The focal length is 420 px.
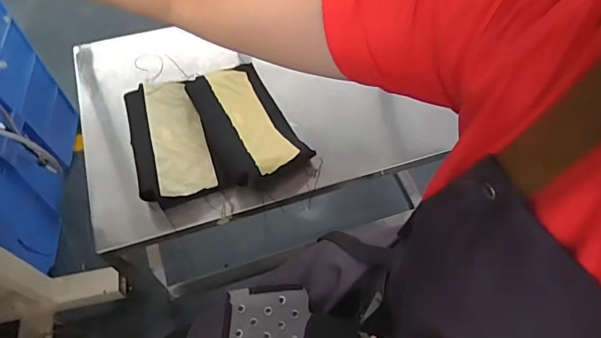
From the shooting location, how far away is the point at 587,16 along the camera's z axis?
0.671ft

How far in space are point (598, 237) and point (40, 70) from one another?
4.211 ft

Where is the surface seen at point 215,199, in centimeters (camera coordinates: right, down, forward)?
(-13.9, 5.0, 69.6)

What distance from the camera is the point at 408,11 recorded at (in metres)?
0.242

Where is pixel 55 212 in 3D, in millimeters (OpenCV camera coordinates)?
(-656, 115, 1134)

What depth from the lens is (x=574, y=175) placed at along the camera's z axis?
22.7cm

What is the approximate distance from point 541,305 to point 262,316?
0.354m

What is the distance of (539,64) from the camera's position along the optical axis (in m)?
0.215

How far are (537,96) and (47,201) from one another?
1.128 metres

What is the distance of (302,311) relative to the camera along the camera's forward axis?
0.511 m

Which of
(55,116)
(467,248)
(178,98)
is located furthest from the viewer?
(55,116)

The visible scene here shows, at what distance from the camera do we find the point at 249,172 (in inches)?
26.99

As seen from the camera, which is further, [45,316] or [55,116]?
[55,116]

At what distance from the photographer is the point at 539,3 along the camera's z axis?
20.8 cm

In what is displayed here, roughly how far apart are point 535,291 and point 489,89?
12.2 centimetres

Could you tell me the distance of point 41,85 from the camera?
1132 mm

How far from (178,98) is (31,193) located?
0.532 metres

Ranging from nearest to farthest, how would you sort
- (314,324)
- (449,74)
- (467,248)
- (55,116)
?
(449,74) < (467,248) < (314,324) < (55,116)

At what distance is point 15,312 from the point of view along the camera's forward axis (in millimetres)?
951

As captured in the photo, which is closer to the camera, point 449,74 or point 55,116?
point 449,74

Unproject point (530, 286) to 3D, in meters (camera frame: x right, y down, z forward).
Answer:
(0.137, 0.070, 0.251)

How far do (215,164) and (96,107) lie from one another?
0.901ft

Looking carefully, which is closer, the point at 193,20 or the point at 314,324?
the point at 193,20
